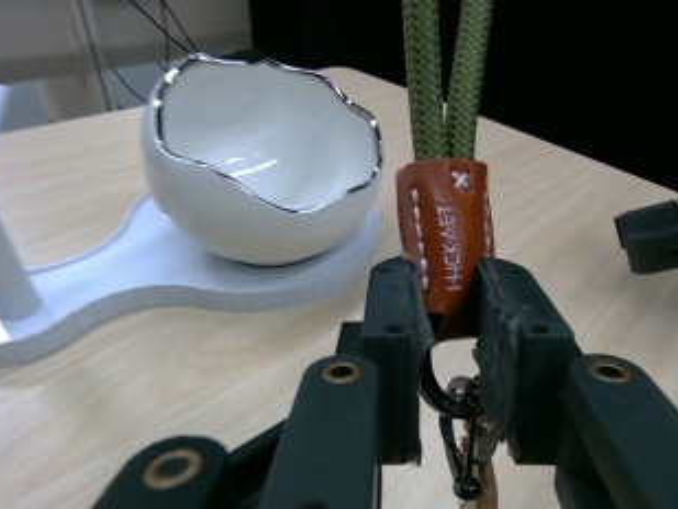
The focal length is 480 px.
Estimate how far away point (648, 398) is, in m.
0.061
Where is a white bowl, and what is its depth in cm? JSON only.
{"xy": [262, 145], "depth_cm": 32.4}
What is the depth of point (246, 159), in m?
0.318
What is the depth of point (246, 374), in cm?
24.2
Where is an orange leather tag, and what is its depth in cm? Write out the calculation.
Location: (442, 191)
Edge pixels: (439, 158), (456, 337)
Size in the image = √((456 - 439)² + (337 - 158)²) = 180 px
Actual size ≈ 3.7 cm
Depth = focal length · actual size / size in the image = 480 · 3.7 / 180 = 9.9 cm
